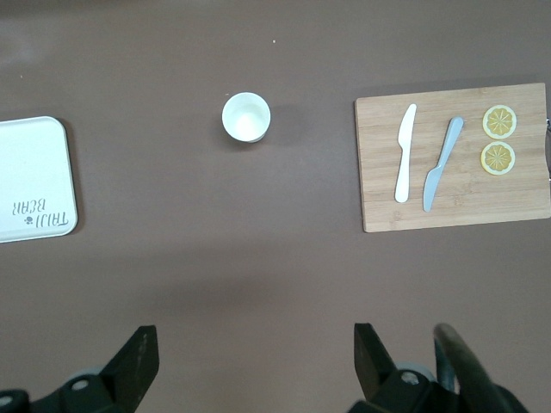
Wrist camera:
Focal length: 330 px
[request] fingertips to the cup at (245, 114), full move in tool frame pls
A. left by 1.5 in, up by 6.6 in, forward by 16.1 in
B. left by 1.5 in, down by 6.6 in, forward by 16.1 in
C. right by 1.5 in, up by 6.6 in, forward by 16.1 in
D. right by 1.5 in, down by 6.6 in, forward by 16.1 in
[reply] A.
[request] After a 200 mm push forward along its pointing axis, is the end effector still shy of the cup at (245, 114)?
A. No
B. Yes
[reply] B.
